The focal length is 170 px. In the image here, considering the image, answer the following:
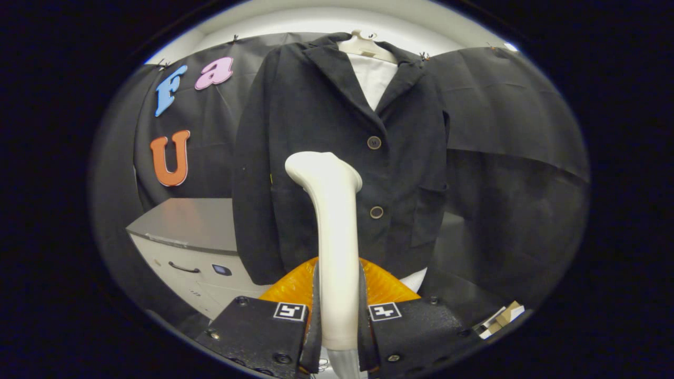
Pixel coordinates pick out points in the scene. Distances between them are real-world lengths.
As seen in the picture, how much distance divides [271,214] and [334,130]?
17.3 centimetres

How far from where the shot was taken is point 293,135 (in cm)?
22.5

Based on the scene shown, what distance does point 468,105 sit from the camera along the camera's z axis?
1.708ft

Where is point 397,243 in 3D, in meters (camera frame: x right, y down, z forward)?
(0.108, 0.116, 0.302)

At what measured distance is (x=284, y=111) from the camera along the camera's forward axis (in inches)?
8.52

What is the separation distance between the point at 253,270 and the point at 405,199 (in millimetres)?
309

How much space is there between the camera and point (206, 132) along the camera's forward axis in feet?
1.66

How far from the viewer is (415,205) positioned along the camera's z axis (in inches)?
11.59

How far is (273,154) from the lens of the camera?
0.23 m

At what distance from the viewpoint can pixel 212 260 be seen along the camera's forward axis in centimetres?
23.9

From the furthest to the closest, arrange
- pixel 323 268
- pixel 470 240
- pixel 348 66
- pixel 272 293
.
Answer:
pixel 470 240 → pixel 348 66 → pixel 323 268 → pixel 272 293

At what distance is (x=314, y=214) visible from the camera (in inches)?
9.66

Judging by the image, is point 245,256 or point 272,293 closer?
point 272,293

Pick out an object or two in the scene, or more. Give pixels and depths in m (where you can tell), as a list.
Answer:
- cream-coloured garment steamer [333, 231]: 0.123 m
- grey cabinet [184, 237]
- pale hanger [364, 45]
- white shirt [375, 79]: 0.247 m
- dark jacket [337, 119]: 0.236 m

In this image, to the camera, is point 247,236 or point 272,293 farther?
point 247,236

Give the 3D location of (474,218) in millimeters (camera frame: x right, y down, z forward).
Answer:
(668, 153, 649)

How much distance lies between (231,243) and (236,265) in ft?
0.17
